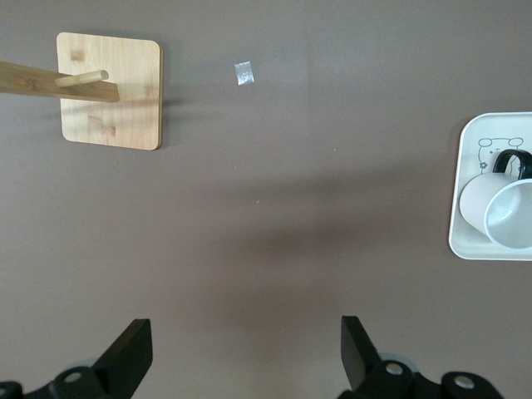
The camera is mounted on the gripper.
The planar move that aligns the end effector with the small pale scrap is 1.0 inches left and 8.8 inches up.
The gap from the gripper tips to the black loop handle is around 16.7 inches.
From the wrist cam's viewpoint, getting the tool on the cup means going up.
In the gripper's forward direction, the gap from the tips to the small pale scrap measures 12.9 inches.
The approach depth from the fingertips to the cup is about 10.4 inches.
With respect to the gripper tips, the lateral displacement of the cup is 11.7 inches right.
